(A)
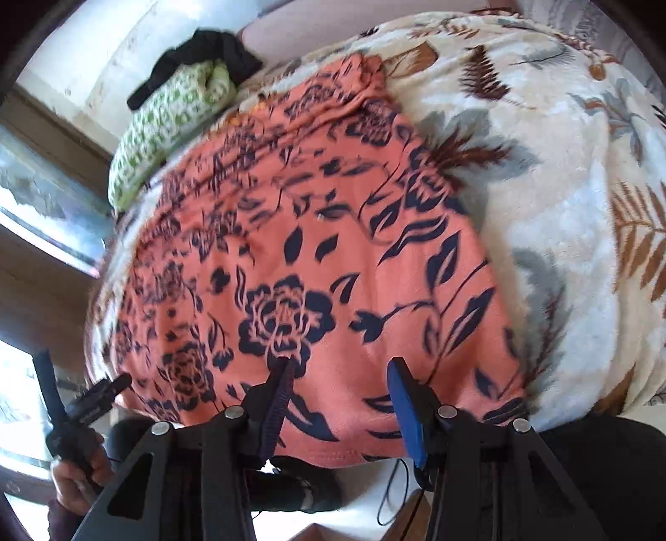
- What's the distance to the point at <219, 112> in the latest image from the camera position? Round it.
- Around 54 centimeters
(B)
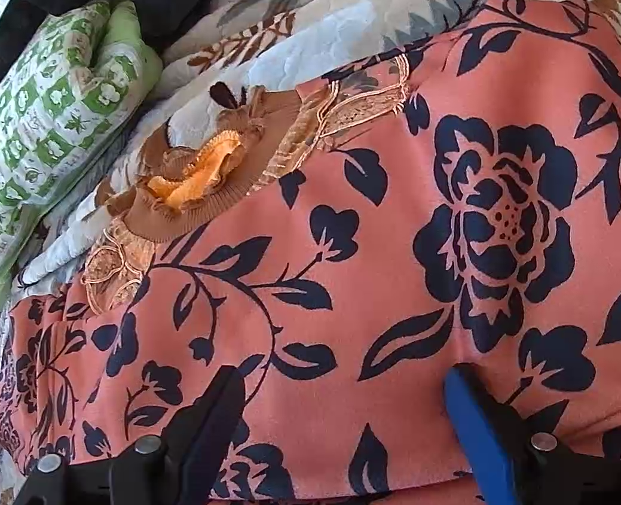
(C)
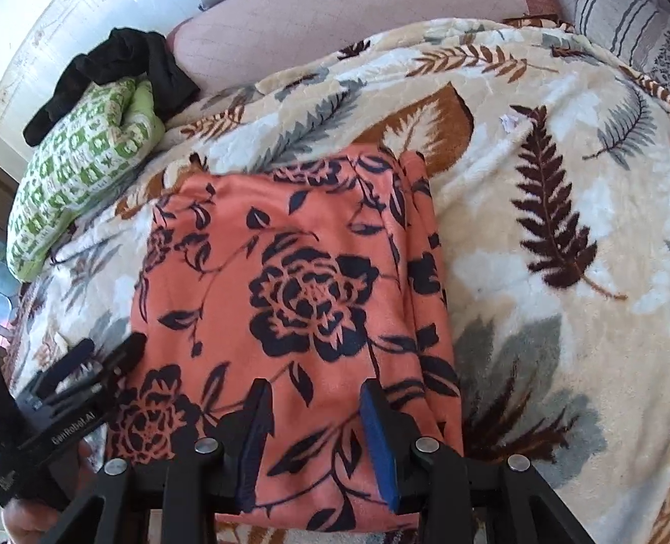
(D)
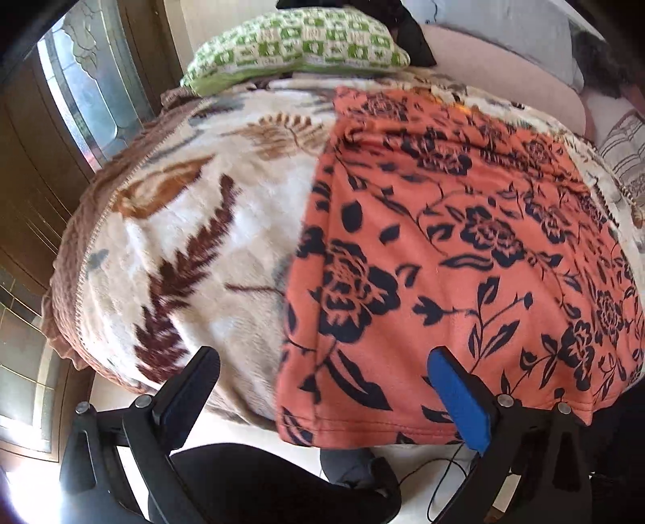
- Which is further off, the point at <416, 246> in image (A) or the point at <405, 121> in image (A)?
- The point at <405, 121> in image (A)
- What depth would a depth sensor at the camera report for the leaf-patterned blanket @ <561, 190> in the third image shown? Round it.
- Around 19 centimeters
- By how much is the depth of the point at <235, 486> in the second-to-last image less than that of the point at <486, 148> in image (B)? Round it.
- 5 centimeters
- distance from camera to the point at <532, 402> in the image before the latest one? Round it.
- Around 13 centimeters
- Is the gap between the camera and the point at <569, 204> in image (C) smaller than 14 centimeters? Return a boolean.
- False
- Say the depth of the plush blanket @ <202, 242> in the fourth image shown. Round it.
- Around 19 centimeters
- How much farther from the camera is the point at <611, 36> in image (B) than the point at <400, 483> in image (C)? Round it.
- 4 centimeters
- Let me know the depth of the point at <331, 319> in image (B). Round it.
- Around 13 centimeters
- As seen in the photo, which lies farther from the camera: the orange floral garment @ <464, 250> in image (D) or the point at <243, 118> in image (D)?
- The point at <243, 118> in image (D)
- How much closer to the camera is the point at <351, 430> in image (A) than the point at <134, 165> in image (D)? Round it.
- 16 centimeters
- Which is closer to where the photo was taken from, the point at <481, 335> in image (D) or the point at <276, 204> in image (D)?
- The point at <481, 335> in image (D)
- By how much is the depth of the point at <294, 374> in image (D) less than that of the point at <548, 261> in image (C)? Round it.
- 4 centimeters
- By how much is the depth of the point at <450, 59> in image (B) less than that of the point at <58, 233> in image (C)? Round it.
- 33 centimeters
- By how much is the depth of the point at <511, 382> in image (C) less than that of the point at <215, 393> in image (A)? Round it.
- 3 centimeters
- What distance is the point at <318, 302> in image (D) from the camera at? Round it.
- Around 15 centimeters
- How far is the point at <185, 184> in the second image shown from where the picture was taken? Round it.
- Around 24 centimeters
